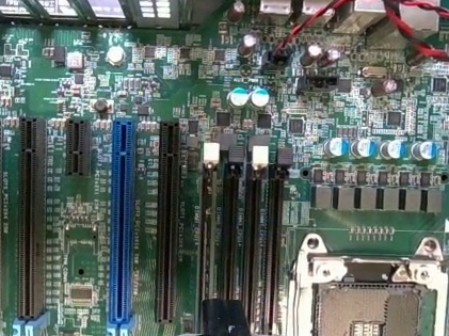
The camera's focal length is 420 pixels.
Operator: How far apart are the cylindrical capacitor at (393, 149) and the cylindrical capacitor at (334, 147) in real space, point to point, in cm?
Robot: 2.7
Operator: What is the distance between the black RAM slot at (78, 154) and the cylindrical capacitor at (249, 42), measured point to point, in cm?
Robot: 8.8
